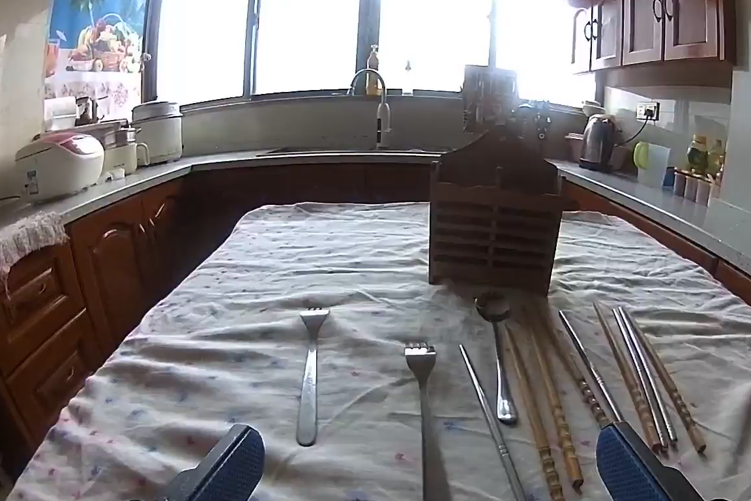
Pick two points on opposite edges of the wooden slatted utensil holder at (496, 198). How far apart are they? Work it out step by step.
Physical size ~ 14.3 cm
Edges: (430, 201), (560, 215)
Size in pixels = sqrt((560 - 430)**2 + (215 - 201)**2) = 131 px
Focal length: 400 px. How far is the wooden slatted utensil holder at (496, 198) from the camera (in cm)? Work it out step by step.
Distance = focal length * physical size / size in pixels = 400 * 14.3 / 131 = 43.7 cm
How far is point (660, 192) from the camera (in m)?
1.115
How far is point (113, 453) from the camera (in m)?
0.190
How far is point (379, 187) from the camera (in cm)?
142.2
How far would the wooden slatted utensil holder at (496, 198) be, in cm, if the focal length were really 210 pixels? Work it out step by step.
Distance = focal length * physical size / size in pixels = 210 * 14.3 / 131 = 22.9 cm
